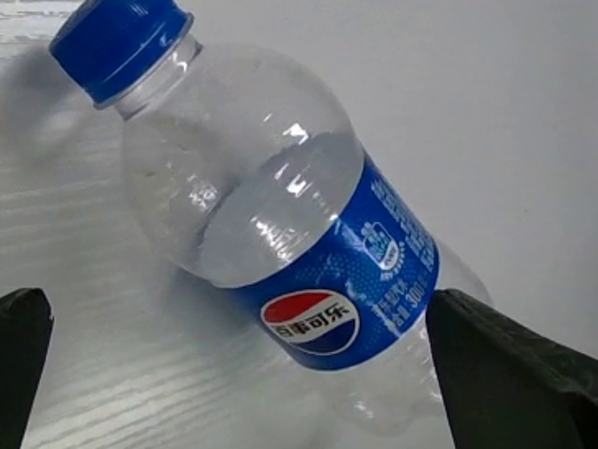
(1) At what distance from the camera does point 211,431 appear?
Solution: Roughly 7.8in.
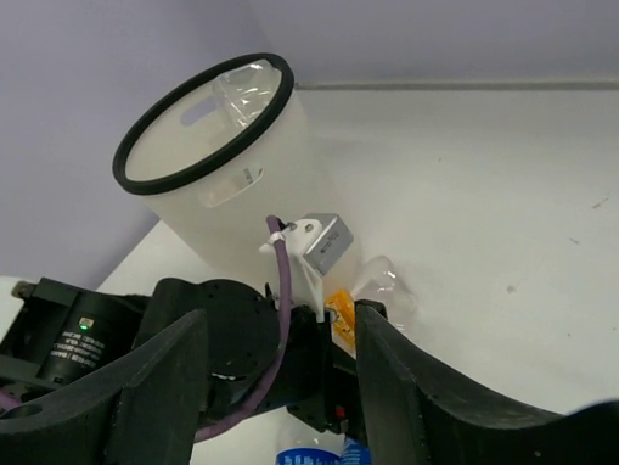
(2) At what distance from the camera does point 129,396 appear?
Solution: Roughly 3.1in.
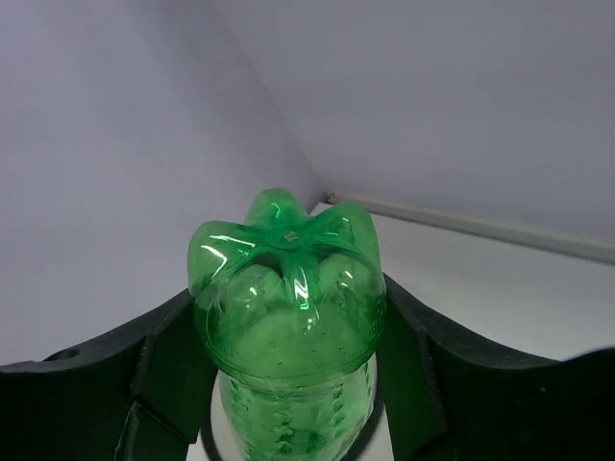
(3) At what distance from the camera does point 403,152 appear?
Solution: Roughly 26.6in.
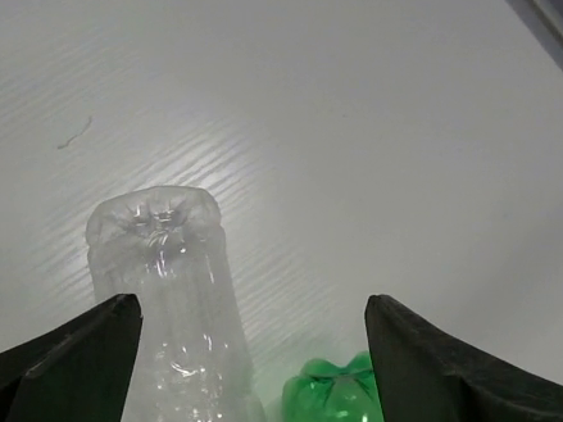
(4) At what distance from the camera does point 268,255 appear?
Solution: Roughly 10.6in.
